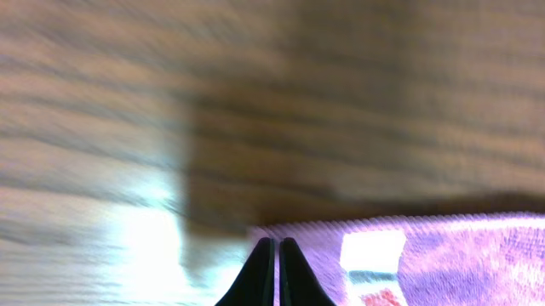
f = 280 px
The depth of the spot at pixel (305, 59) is 9.5cm.
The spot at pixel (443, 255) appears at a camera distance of 11.0cm.
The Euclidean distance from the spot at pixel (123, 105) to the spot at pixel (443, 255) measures 13.2cm.
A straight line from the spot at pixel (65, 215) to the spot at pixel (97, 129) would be 3.3cm long.
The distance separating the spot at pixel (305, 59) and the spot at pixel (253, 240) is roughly 6.9cm.
